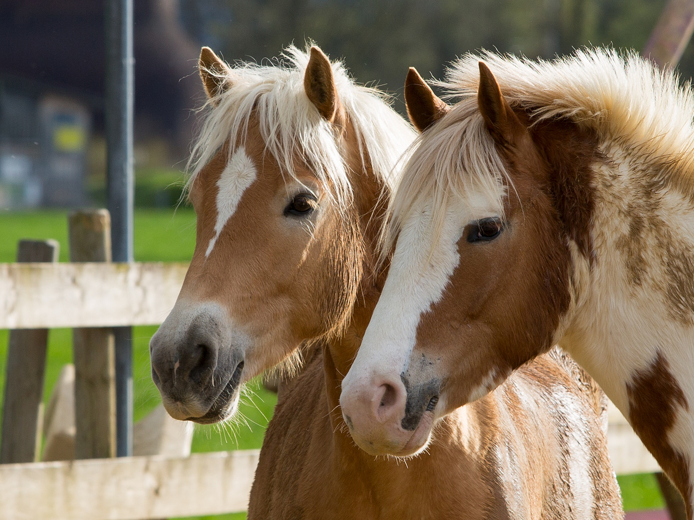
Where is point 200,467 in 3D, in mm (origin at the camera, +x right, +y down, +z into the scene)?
(-680, 967, 6755)

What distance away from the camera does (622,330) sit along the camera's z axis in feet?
11.5

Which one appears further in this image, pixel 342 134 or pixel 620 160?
pixel 342 134

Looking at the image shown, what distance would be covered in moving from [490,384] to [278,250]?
103cm

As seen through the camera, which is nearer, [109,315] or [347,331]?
[347,331]

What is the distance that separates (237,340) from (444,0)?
74.1m

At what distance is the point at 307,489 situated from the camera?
452 centimetres

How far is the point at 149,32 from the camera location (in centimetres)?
7321

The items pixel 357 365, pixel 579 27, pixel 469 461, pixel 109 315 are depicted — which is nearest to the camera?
pixel 357 365

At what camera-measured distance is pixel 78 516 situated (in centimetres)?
641

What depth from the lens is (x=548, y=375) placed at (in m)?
5.58

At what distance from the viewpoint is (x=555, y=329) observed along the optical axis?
356 cm

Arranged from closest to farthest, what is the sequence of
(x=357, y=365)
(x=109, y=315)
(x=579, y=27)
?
1. (x=357, y=365)
2. (x=109, y=315)
3. (x=579, y=27)

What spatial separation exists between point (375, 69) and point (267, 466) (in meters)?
67.5

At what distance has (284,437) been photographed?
5.53 m

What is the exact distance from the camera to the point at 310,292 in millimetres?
4457

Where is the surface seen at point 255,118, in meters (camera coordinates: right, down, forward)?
(-0.30, -0.46, 4.68)

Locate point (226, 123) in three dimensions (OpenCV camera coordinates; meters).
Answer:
(-0.39, -0.44, 4.70)

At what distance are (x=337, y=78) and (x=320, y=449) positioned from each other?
132cm

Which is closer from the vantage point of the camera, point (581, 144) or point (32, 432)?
point (581, 144)

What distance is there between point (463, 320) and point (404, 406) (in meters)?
0.29

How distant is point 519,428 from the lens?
15.3ft

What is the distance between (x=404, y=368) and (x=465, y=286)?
0.27 metres
